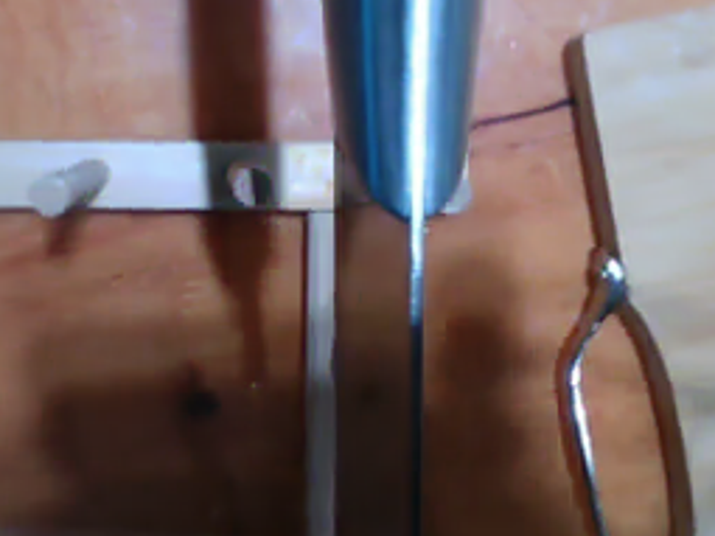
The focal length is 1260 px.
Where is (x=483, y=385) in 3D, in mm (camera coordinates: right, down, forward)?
(37, 35, 390)

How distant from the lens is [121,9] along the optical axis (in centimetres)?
37.1

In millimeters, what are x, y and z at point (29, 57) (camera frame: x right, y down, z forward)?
(-97, -63, 369)

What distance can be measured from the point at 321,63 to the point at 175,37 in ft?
0.143

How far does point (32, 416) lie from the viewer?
14.86 inches

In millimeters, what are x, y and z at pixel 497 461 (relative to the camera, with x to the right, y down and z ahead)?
(42, 59, 392)

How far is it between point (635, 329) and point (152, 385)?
0.143m

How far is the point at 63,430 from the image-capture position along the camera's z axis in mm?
379

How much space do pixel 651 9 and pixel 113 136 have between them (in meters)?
0.160

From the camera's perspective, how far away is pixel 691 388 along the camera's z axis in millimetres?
378

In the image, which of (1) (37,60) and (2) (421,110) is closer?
(2) (421,110)

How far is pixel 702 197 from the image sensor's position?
37.4 cm

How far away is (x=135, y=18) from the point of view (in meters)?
0.371

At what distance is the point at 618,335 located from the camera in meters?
0.392

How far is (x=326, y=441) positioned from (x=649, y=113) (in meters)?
0.131

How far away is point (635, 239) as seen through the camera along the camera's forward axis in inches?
14.70

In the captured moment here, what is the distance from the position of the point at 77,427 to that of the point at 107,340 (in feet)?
0.094

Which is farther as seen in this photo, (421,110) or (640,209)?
(640,209)

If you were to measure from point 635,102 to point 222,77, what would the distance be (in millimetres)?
116

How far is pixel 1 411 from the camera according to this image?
376 mm
